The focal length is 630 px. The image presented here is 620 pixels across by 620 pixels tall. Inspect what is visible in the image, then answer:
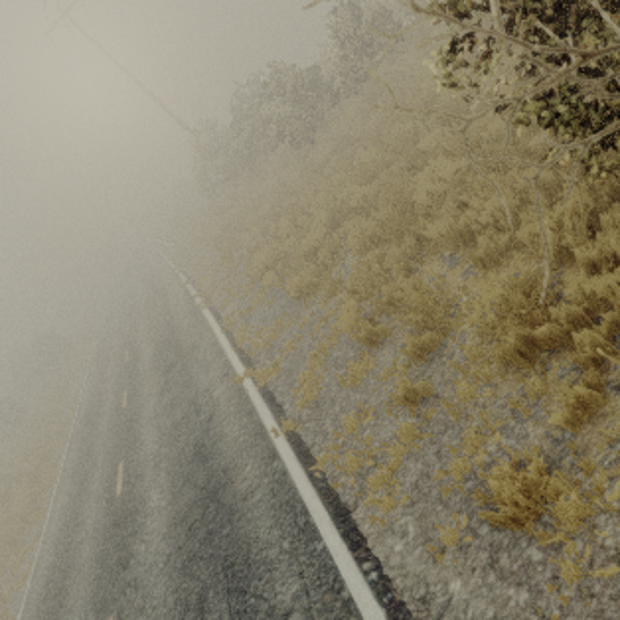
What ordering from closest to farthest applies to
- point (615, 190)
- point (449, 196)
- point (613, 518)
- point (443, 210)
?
point (613, 518), point (615, 190), point (443, 210), point (449, 196)

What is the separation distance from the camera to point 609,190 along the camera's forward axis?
252 inches

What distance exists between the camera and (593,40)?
4.25 meters

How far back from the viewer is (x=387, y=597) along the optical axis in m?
5.13

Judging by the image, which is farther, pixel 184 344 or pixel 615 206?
pixel 184 344

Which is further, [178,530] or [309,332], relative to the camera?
[309,332]

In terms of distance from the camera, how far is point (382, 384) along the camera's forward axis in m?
7.82

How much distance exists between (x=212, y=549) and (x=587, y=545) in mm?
5289

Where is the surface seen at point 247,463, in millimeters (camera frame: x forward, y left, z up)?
(9048, 874, -2215)

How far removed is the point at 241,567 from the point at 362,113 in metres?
14.8

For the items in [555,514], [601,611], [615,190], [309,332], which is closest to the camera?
[601,611]

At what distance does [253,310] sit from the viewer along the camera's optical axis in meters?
15.2

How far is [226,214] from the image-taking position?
2672 cm

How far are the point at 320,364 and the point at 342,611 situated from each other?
186 inches

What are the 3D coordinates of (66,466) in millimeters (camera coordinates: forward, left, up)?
(20615, 7788, -5094)

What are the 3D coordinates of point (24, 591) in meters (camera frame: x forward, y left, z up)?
(15.28, 6.81, -6.79)

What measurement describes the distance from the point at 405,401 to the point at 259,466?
2.80m

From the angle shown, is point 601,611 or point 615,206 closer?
point 601,611

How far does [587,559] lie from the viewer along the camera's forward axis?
4002mm

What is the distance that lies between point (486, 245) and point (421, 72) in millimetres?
9774
